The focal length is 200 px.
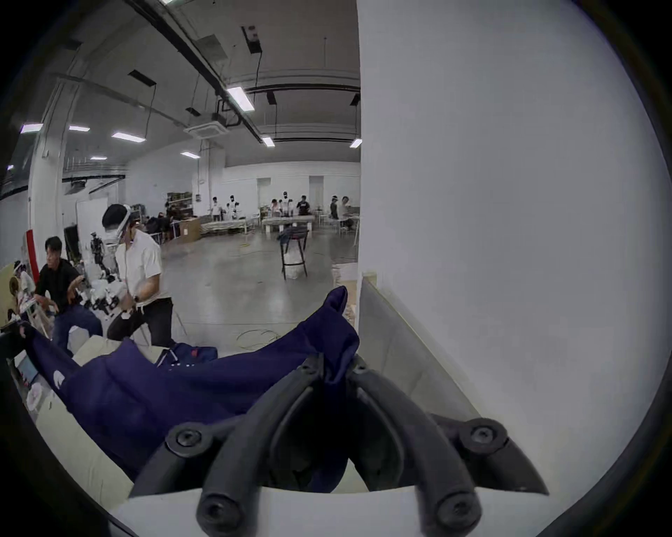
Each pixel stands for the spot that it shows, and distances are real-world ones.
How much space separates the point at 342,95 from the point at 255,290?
723.2cm

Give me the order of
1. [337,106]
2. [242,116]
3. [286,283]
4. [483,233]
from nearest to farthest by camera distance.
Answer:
[483,233]
[286,283]
[242,116]
[337,106]

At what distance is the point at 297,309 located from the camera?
2.20 m

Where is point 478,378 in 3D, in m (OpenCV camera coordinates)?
(0.287, 0.219, 0.293)

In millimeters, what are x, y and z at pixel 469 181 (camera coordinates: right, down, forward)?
(283, -184, 333)

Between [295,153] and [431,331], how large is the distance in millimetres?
7654

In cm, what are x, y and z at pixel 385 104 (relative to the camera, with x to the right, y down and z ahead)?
(21.8, -72.7, 66.1)

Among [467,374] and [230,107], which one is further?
[230,107]

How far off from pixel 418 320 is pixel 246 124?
657.5cm

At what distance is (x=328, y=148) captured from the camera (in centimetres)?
662.3

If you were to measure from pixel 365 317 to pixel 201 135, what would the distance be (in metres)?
6.17

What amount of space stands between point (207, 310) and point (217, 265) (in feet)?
5.87

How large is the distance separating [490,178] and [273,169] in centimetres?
754.2

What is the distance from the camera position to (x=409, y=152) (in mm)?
560

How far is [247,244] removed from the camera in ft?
17.11

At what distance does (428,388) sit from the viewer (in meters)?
0.35

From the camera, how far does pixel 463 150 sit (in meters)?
0.33

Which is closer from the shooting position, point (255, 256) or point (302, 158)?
point (255, 256)

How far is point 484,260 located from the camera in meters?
0.32

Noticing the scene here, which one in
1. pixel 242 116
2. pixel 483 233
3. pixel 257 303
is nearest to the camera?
pixel 483 233

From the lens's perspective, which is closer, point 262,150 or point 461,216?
point 461,216

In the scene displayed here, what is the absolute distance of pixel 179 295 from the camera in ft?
7.95

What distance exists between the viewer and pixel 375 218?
930 millimetres
